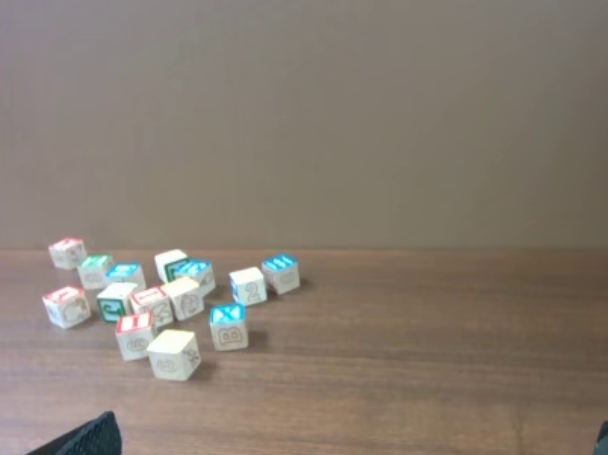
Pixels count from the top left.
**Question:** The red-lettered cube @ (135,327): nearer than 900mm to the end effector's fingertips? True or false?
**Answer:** true

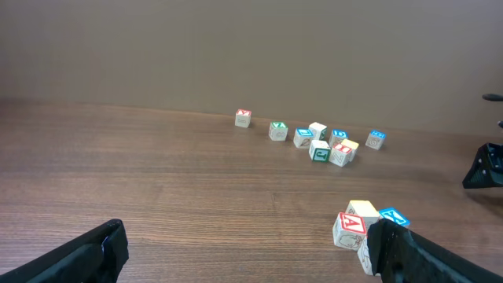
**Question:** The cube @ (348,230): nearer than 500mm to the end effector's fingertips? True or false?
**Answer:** true

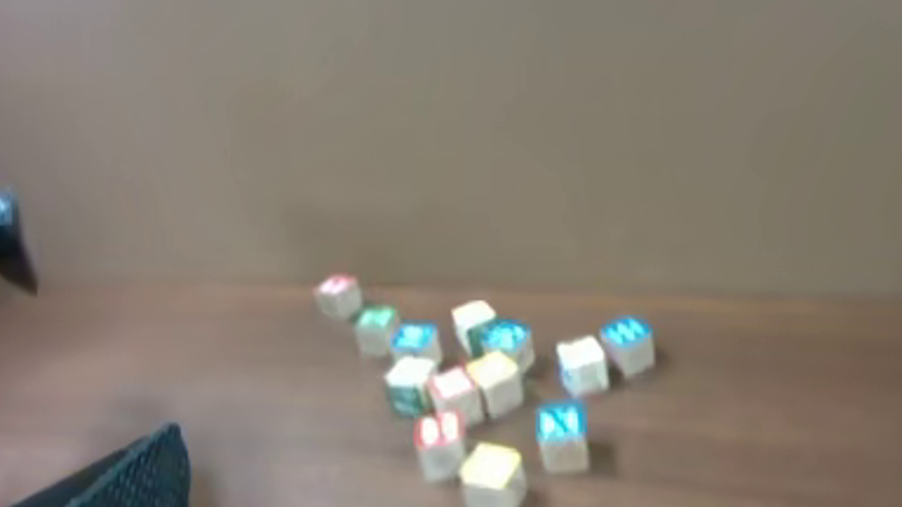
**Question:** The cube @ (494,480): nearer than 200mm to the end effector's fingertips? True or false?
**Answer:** false

